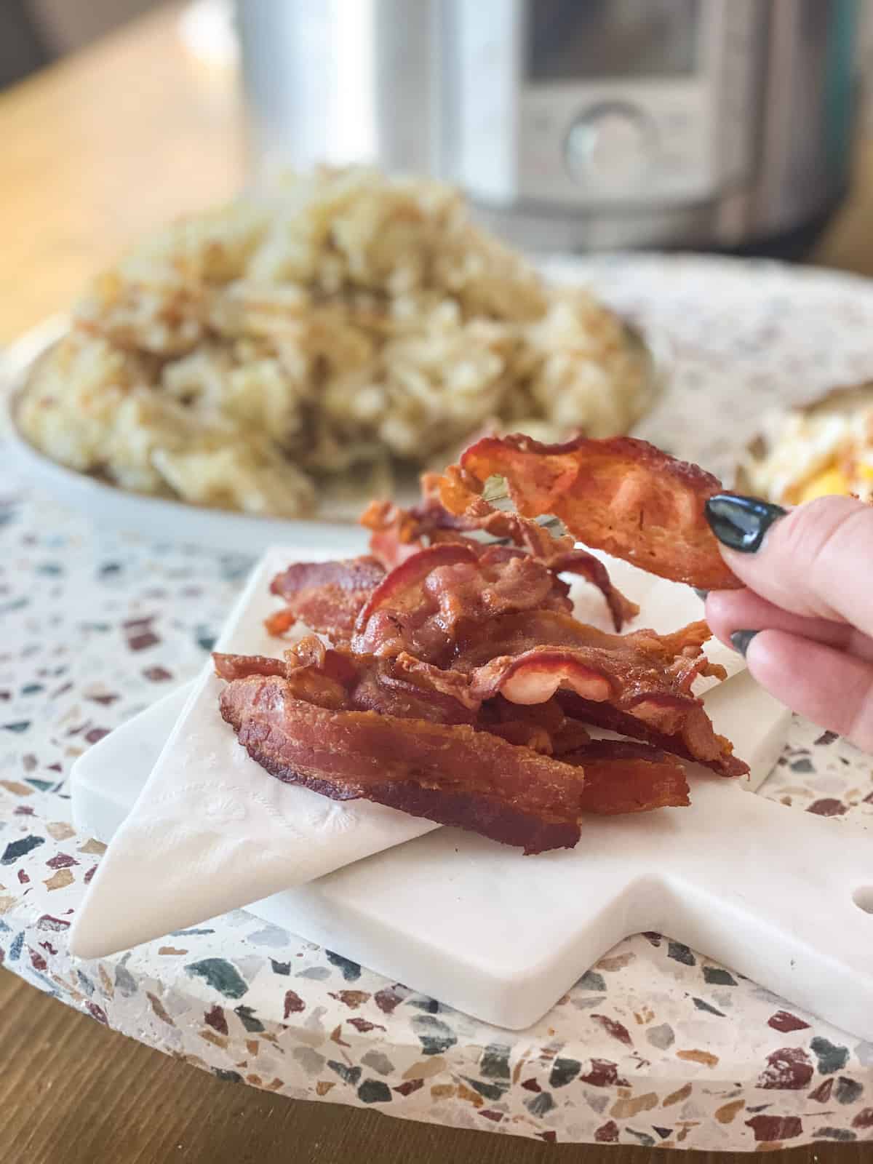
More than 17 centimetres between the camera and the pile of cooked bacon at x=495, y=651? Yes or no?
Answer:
yes
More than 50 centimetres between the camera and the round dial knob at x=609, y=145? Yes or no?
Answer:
yes
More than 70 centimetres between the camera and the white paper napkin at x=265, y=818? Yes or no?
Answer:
no
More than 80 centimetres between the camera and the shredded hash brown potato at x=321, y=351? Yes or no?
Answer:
no
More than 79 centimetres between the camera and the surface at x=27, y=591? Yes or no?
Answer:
no
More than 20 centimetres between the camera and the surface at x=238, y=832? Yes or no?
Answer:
yes
